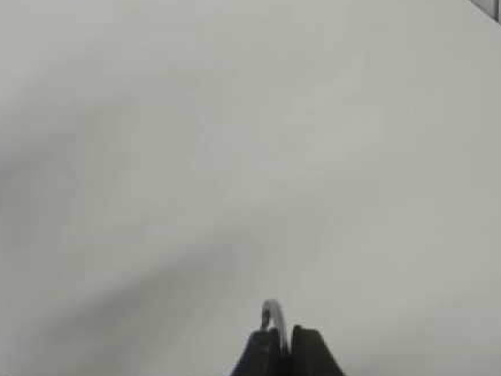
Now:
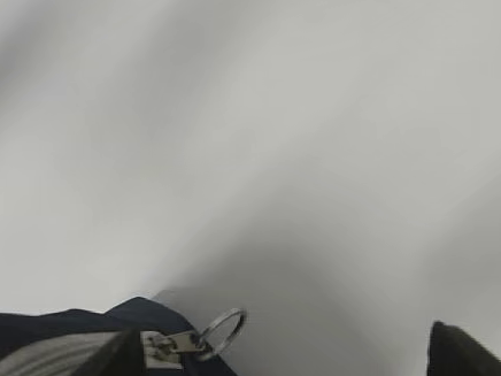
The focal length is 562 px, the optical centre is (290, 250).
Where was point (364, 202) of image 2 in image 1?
[461, 355]
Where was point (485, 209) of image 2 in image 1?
out of view
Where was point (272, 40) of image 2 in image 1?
[410, 166]
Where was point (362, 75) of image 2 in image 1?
[492, 229]
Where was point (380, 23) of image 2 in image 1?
out of view
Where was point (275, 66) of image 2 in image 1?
[405, 190]
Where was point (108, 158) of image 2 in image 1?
[212, 217]
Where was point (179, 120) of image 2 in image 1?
[294, 207]
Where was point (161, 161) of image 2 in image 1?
[262, 238]
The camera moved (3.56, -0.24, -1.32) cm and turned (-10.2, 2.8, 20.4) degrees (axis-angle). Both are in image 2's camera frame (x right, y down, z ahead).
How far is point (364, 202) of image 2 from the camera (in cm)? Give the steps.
Match in image 1: (461, 355)
Lens distortion: small
Without the rotation = (461, 355) rotated by (10.2, -2.8, -20.4) degrees = (438, 195)
Disparity in x = 438 - 364 = 74 px
Pixels from centre = 438 - 290 = 148 px
Depth = (focal length · move right - pixels from centre · move ahead) / disparity = (562 · 3.56 - 148 · (-1.32)) / 74 = (2000.72 - (-195.36)) / 74 = 2196.08 / 74 = 29.7 cm
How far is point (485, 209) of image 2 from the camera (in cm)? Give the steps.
Match in image 1: out of view, so can't triangulate
Depth by eye ≈ 27.8 cm
